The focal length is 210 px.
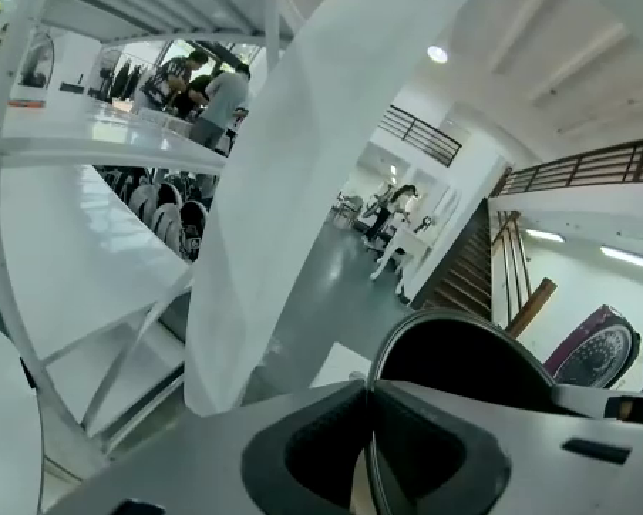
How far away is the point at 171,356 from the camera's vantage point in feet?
2.74

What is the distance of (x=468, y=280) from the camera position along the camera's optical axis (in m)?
2.80

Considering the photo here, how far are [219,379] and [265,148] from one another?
719 mm

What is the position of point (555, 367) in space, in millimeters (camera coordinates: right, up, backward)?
(440, -209, -225)

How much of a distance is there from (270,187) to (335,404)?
1.469ft

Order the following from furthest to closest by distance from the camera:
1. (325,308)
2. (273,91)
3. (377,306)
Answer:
(377,306) → (325,308) → (273,91)

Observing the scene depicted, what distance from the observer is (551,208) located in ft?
7.25

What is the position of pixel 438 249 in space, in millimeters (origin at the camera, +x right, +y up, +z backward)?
(1311, 108, -2175)

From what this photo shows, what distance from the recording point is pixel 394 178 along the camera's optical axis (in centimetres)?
532.7

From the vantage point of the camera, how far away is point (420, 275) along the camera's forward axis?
7.574 ft

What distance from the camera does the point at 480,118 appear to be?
13.397ft

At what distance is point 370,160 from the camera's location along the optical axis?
539.3 cm

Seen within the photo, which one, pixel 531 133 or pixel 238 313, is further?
pixel 531 133

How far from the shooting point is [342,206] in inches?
203.96

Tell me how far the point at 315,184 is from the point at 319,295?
1.53m

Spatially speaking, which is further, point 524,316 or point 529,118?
point 529,118

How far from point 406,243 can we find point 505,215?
316.2 centimetres

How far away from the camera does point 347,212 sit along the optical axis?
513.6 centimetres

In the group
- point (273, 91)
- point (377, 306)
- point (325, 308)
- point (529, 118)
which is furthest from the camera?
point (529, 118)

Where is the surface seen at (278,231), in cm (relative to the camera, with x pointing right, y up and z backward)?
(-9.9, 6.0, -49.6)

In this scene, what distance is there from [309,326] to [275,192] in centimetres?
124.8

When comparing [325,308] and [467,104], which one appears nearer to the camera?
[325,308]

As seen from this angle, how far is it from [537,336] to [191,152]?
4609mm
